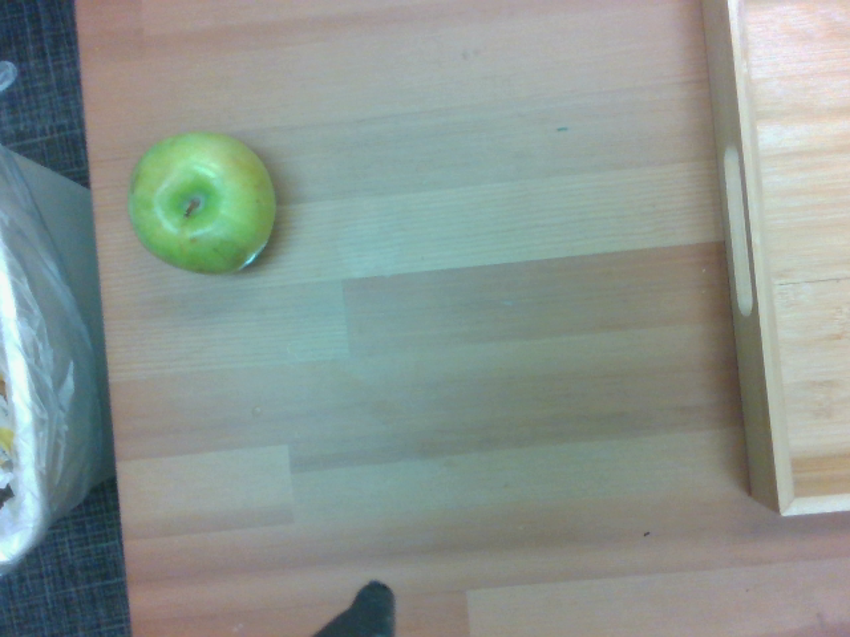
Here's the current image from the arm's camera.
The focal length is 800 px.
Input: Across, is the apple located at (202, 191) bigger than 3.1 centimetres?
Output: yes
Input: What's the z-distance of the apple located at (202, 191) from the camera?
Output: 0.394 metres
